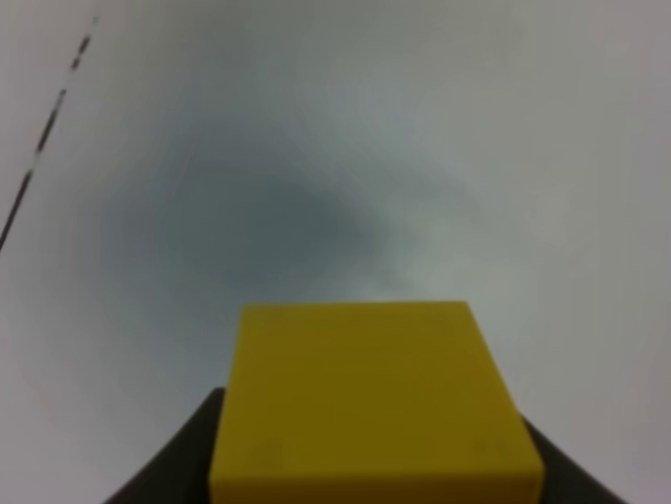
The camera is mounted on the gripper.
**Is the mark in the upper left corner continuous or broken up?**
It is broken up, with gaps between its dark parts.

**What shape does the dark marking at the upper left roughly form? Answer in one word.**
Line

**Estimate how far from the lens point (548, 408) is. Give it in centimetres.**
23.0

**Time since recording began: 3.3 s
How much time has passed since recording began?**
3.3 seconds

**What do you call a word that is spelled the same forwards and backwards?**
A palindrome

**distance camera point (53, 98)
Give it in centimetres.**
20.1

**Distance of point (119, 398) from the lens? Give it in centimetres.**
22.2

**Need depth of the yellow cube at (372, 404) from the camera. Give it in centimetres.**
9.2

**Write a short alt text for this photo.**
A yellow block sits at the bottom of the view, between dark gripper fingers, above a pale grey surface.

